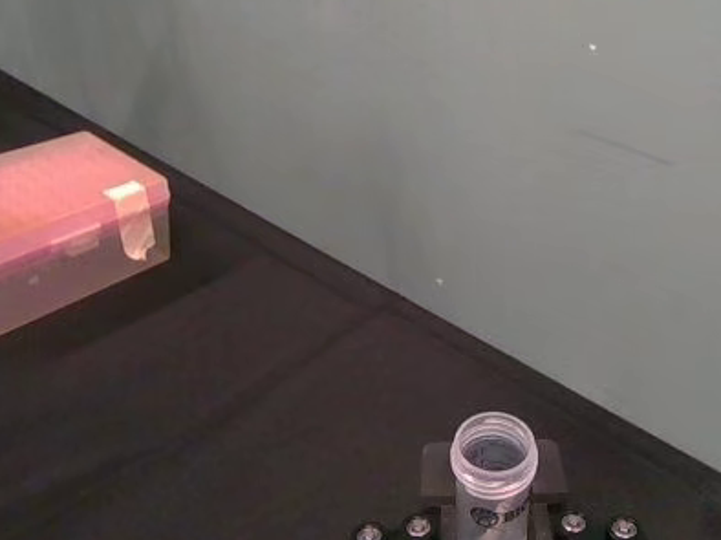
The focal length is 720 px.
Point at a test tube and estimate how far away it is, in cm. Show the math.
Position in the image: (495, 453)
Edges: (458, 511), (527, 511)
Apparent size = 527 - 458 = 69 px
Actual size ≈ 1.4 cm
Depth = focal length × actual size / apparent size = 720 × 1.4 / 69 = 14.6 cm
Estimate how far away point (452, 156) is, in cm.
81.2
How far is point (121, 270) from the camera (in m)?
0.398
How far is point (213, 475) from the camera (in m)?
0.313
